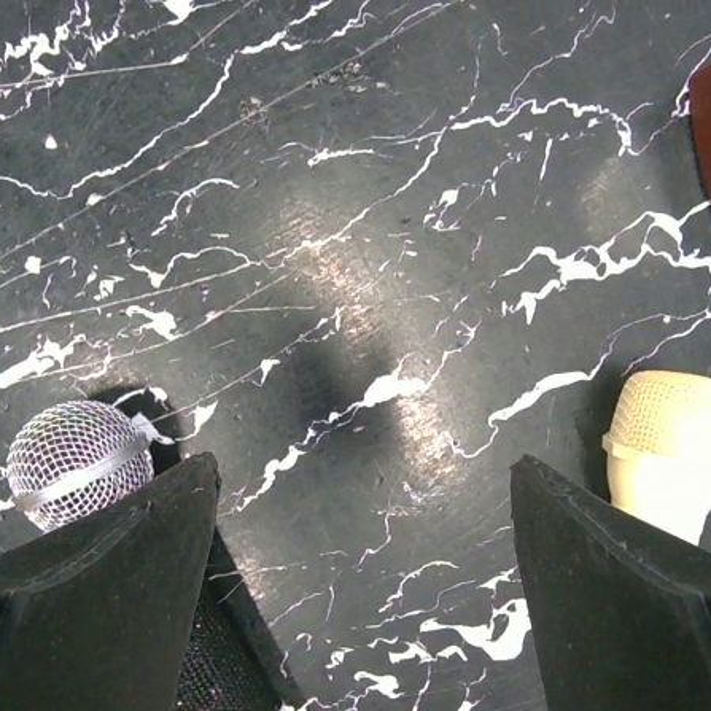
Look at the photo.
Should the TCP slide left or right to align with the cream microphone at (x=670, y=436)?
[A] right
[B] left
A
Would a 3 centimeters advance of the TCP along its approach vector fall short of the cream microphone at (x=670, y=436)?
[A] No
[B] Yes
B
